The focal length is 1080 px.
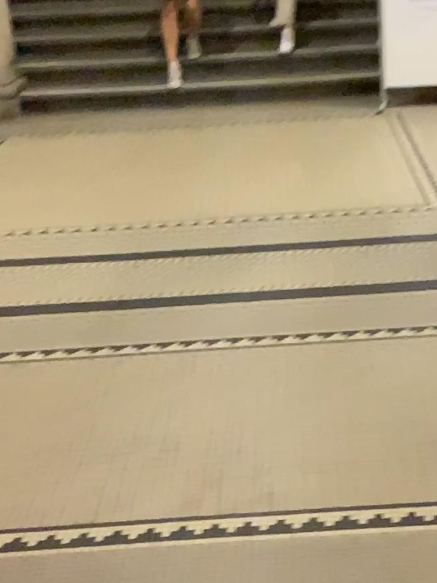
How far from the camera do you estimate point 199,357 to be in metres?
3.65

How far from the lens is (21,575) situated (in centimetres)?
253

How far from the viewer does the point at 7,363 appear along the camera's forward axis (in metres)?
3.74

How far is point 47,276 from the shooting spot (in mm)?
4551

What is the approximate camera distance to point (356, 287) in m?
4.15

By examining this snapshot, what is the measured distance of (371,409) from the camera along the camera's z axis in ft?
10.4

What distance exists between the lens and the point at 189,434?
3123 mm

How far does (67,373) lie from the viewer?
3619 millimetres
